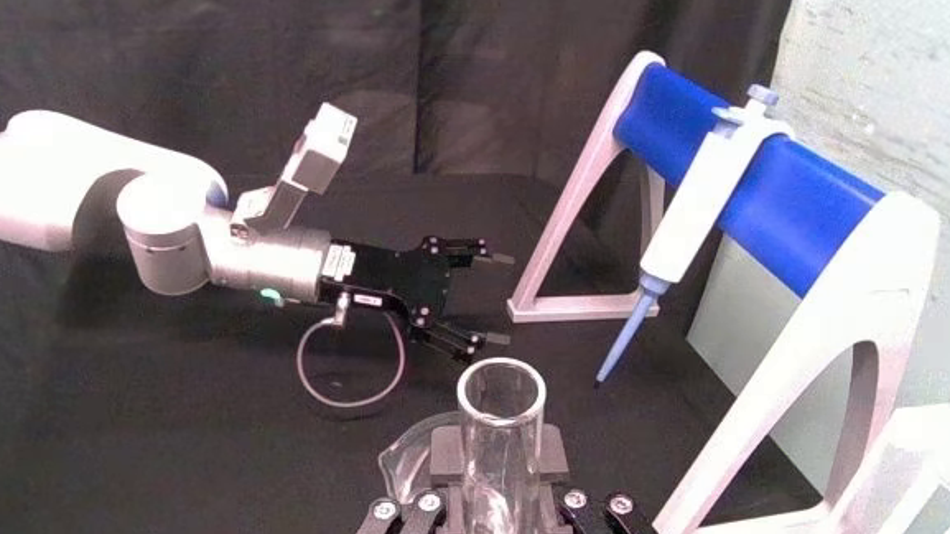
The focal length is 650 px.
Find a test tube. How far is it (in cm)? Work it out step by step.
Pixel: (501, 389)
Endpoints: (463, 468), (539, 468)
Span in pixels = 539 − 463 = 76 px
Real span ≈ 1.8 cm
Depth = focal length × real span ÷ span in pixels = 650 × 1.8 ÷ 76 = 15.4 cm
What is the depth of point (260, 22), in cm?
79.3
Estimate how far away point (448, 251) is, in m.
0.528
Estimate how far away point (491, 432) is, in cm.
15.1
